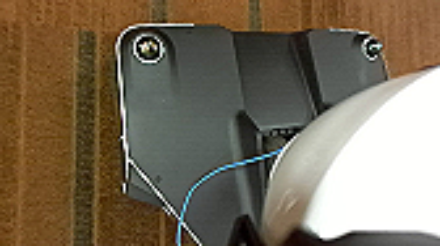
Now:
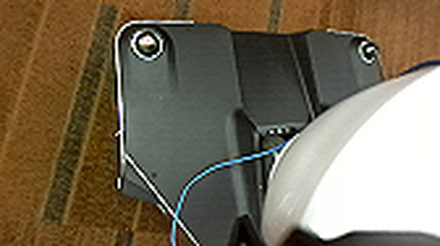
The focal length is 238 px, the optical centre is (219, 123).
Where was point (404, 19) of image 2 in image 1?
out of view
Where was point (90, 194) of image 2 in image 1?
[113, 223]
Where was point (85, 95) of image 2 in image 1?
[84, 129]
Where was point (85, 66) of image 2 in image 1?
[77, 100]
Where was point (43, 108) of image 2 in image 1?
[47, 151]
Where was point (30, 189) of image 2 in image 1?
[55, 231]
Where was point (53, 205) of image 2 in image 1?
[81, 241]
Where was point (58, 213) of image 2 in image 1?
out of view
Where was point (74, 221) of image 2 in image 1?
out of view
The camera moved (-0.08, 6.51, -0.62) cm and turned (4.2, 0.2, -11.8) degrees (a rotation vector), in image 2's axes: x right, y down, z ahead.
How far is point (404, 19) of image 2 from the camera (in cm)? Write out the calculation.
Same point in image 1: out of view, so can't triangulate
Depth: about 108.9 cm
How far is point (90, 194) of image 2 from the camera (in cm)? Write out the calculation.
Same point in image 1: (113, 223)
Lens distortion: small
With the camera's turn undone = (113, 223) rotated by (-4.2, -0.2, 11.8) degrees = (88, 219)
Parallax in y = 219 - 194 = 25 px
Pixels from centre = 219 - 123 = 96 px
Depth = (focal length * move down - pixels from centre * move ahead) / parallax = (238 * 6.51 - 96 * (-0.62)) / 25 = (1549.38 - (-59.52)) / 25 = 1608.9 / 25 = 64.4 cm
